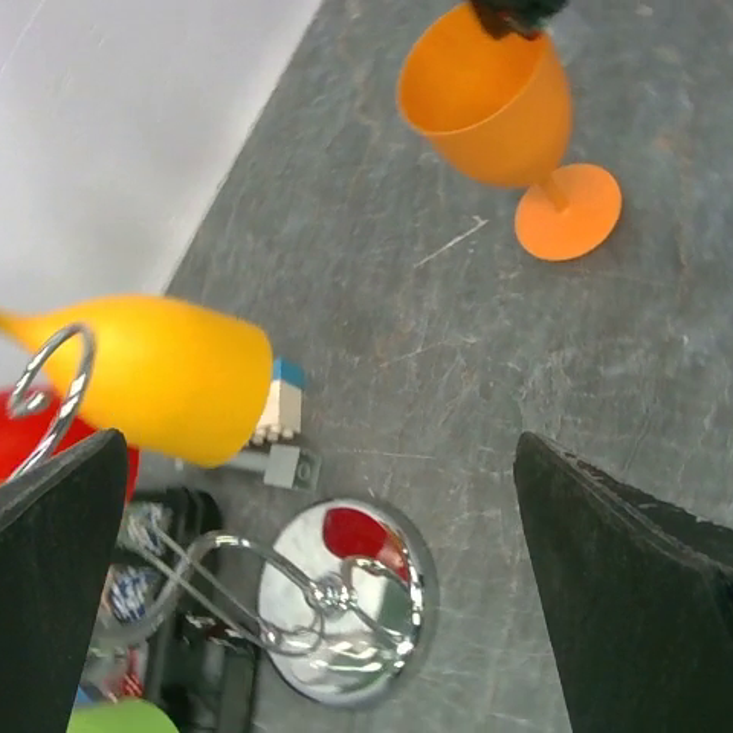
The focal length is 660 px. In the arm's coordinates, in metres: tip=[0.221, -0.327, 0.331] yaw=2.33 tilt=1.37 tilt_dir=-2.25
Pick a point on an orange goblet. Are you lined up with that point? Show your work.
Orange goblet: at (477, 77)
Spot straight below the gripper: (626, 592)
Error right in the image ≈ 0.004 m
Error up in the image ≈ 0.271 m
Image right, in the arm's axes = (cos(yaw), sin(yaw)) = (cos(2.33), sin(2.33)) = (-0.688, 0.725)
Image up, in the arm's axes = (-sin(yaw), cos(yaw)) = (-0.725, -0.688)
Move = error right × image right + error up × image up = 0.004 × (-0.688, 0.725) + 0.271 × (-0.725, -0.688) = (-0.199, -0.184) m
New position = tip + move = (0.221, -0.327) + (-0.199, -0.184) = (0.022, -0.511) m
Distance to move = √((-0.199)² + (-0.184)²) = 0.271 m
Lined up (within 0.02 m)? 0.271 ≥ 0.02, so no
